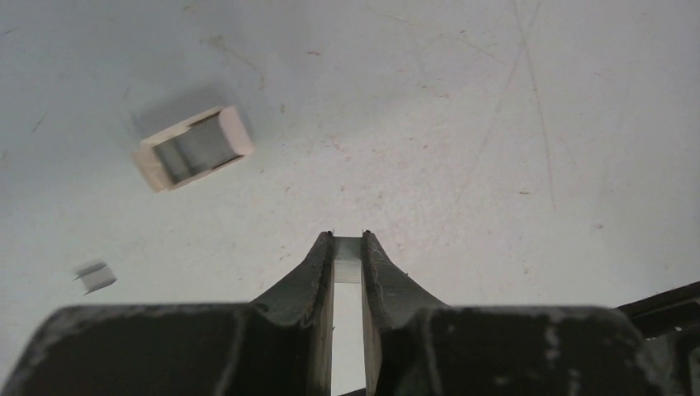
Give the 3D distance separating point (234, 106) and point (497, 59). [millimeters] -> Roughly 162 millimeters in a straight line.
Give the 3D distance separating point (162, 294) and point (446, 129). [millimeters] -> Roughly 226 millimeters in a straight line.
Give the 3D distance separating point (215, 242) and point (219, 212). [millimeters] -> Roughly 22 millimeters in a straight line.
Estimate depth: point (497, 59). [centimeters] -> Around 21.5 centimeters.
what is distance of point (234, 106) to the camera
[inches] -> Estimated at 8.5 inches.
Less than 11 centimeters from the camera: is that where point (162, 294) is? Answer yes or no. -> no
